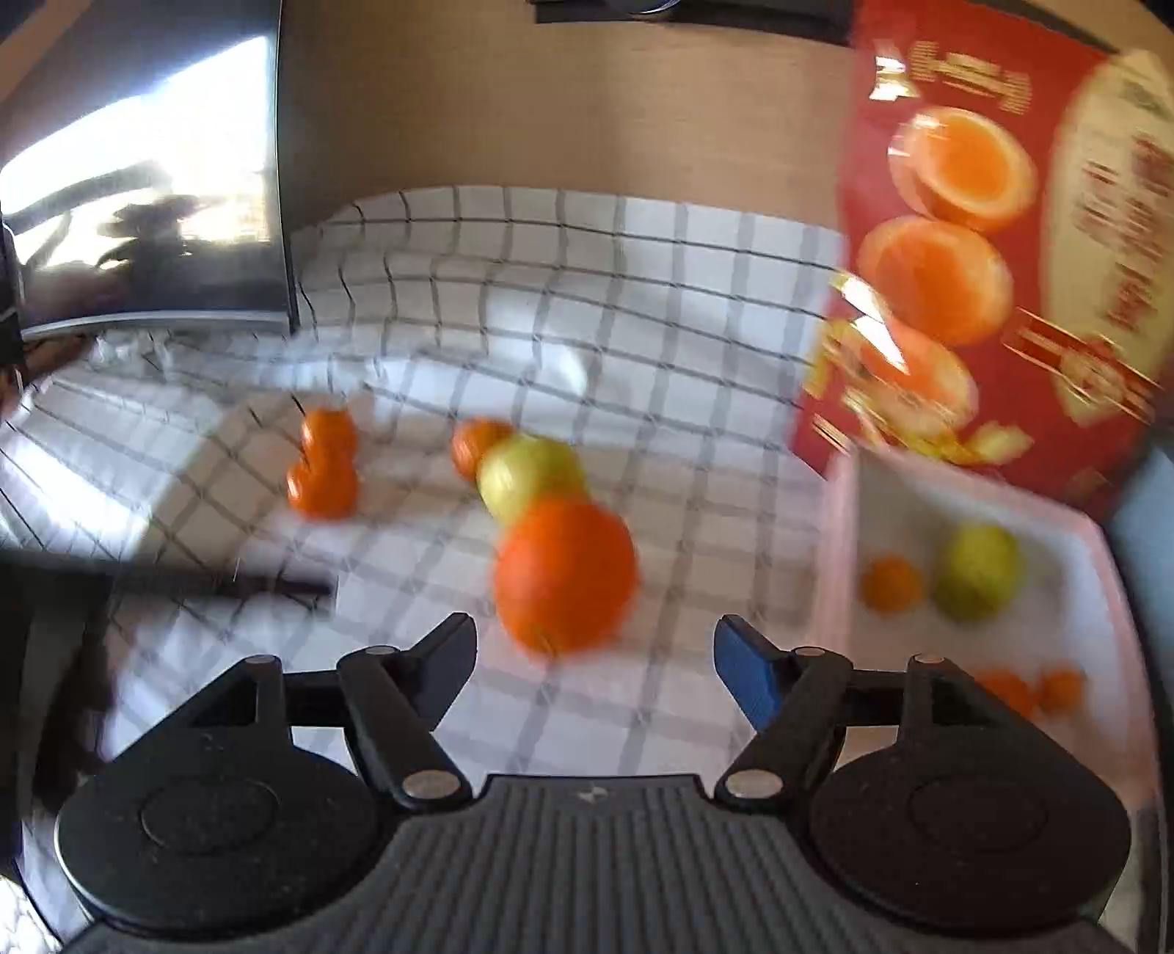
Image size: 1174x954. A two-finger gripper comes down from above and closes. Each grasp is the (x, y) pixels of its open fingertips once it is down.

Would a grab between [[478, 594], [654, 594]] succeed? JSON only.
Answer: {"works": true}

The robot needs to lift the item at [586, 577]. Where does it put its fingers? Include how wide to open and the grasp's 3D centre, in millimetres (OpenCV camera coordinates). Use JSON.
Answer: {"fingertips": [[473, 587], [658, 583]], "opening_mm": 89, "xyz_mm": [-13, 43, 256]}

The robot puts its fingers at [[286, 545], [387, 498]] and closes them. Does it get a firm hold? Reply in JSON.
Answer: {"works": false, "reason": "slips"}

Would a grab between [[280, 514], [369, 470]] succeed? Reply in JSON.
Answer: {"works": true}

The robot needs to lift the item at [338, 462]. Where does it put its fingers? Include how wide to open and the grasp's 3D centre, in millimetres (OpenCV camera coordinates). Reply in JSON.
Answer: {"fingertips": [[282, 531], [371, 465]], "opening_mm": 81, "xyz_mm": [-179, 1, 337]}

